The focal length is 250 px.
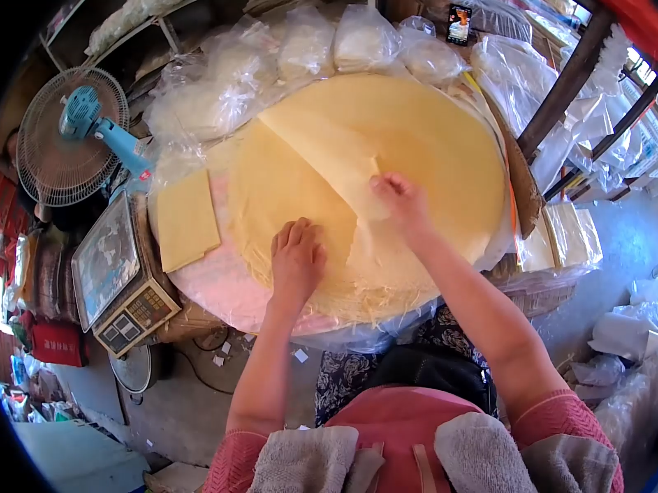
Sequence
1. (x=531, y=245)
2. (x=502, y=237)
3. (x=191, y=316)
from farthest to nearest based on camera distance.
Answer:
1. (x=531, y=245)
2. (x=191, y=316)
3. (x=502, y=237)

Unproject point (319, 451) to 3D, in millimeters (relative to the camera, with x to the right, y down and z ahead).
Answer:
(-17, 206, 194)

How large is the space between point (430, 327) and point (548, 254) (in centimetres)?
44.8

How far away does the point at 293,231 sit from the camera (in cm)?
40.5

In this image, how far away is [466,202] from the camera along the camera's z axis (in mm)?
401

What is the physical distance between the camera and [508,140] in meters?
0.414

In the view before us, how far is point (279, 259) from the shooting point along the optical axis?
15.18 inches

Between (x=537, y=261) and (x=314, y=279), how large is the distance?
61.7 cm

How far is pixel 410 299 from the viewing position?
414 mm

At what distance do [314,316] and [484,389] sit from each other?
1.056ft

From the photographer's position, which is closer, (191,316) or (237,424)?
(237,424)

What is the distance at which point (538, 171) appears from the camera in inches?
16.24

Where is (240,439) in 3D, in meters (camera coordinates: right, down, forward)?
(-0.116, 0.231, 0.228)

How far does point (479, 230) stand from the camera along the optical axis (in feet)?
1.340

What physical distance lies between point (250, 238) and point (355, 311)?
22.8 cm

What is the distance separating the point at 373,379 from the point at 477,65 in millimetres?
847

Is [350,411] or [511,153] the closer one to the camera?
[350,411]

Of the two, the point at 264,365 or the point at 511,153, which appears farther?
the point at 511,153

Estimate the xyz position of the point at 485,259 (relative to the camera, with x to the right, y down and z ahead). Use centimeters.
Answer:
(30.1, 2.5, 42.5)

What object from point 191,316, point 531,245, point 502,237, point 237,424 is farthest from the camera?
point 531,245

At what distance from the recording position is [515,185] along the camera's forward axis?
42.2 cm

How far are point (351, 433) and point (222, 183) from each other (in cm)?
50.9

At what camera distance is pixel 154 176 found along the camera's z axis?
515mm
